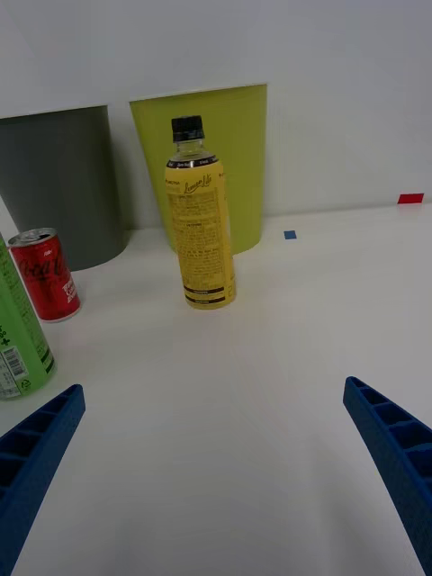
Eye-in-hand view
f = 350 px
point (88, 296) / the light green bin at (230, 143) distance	11 inches
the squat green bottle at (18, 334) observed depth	12 inches
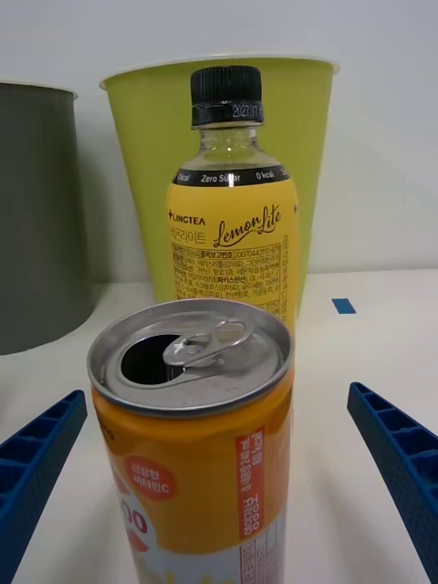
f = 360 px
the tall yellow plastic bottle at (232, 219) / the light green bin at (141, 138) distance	7 inches
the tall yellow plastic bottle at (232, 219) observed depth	6 inches
